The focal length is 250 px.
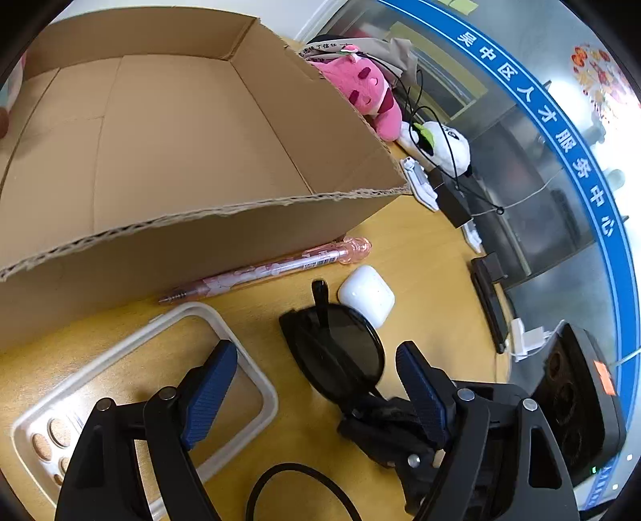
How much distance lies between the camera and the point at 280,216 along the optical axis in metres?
0.081

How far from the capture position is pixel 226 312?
5.12 inches

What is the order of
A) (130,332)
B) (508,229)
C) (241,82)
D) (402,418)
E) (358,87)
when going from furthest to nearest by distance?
(508,229), (358,87), (241,82), (402,418), (130,332)

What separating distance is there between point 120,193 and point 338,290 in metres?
0.163

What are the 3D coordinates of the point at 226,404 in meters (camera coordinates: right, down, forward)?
(-0.046, 0.066, 0.108)

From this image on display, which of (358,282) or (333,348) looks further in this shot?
(358,282)

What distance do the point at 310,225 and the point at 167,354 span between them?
0.095m

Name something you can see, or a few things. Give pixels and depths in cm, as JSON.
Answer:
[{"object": "sunglasses", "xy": [341, 353], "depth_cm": 12.7}, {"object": "phone case", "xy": [248, 377], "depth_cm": 12.2}]

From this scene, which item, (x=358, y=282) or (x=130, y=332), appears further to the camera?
(x=358, y=282)

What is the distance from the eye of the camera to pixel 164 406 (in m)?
0.061

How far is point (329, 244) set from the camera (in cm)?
18.2

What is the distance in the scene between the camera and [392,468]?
14.2 centimetres

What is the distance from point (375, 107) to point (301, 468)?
481mm

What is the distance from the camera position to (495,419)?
0.059 meters

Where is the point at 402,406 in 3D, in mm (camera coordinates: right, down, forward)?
(52, 79, 128)

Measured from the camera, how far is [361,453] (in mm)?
136

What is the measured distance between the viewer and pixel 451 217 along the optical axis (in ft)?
1.416

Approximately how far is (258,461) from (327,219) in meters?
0.132
